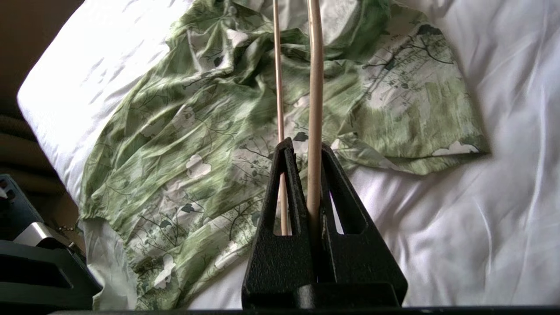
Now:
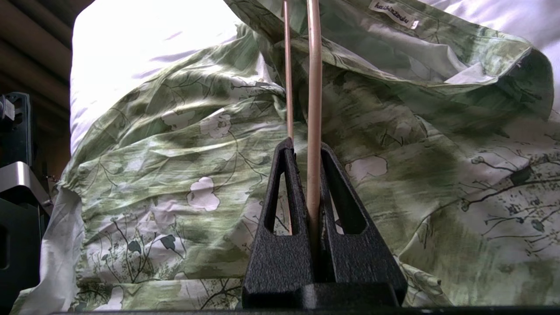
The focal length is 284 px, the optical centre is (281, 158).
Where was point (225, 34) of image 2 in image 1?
[160, 54]
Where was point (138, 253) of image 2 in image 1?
[170, 225]
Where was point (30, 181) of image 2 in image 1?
[50, 233]
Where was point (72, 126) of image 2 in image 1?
[64, 177]
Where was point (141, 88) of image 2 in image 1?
[113, 119]
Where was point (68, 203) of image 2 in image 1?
[95, 229]
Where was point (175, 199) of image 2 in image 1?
[179, 179]
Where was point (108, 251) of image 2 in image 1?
[147, 237]
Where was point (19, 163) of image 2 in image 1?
[33, 224]
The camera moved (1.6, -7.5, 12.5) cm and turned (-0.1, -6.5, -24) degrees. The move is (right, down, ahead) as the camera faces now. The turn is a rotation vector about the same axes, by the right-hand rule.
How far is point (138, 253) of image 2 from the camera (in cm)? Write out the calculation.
Same point in image 1: (170, 225)
Lens distortion: small
Corrected for the turn = (170, 225) rotated by (0.1, 6.5, 24) degrees = (188, 179)
Parallax in y = 179 - 253 = -74 px
Pixels from centre = 179 - 158 = 21 px
Depth = (focal length × move down - pixels from centre × move ahead) / parallax = (284 × (-7.5) - 21 × 12.5) / (-74) = (-2130 - 262.5) / (-74) = -2392.5 / (-74) = 32.3 cm
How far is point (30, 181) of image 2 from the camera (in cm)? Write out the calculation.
Same point in image 1: (50, 233)
Lens distortion: small
Corrected for the turn = (50, 233) rotated by (0.1, 6.5, 24) degrees = (89, 140)
Parallax in x = 89 - 30 = 59 px
Pixels from centre = 89 - 281 = -192 px
Depth = (focal length × move right - pixels from centre × move ahead) / parallax = (284 × 1.6 - (-192) × 12.5) / 59 = (454.4 - (-2400)) / 59 = 2854.4 / 59 = 48.4 cm
